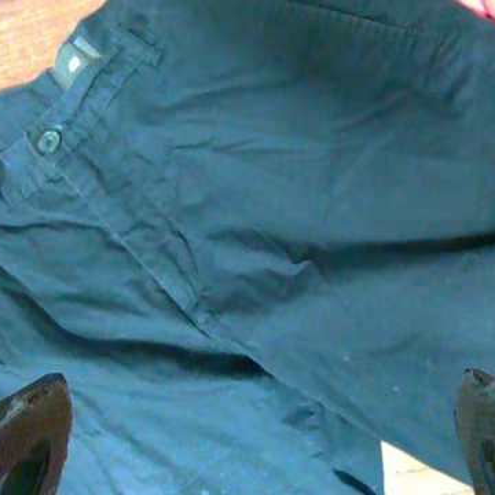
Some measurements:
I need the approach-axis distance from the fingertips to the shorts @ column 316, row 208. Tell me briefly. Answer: About 24.7 cm, forward only.
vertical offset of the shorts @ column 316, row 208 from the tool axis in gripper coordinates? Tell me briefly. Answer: The gripper should go 4.3 cm down.
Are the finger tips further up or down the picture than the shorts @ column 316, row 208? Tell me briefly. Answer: The finger tips are further down in the picture.
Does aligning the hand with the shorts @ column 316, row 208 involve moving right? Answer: yes
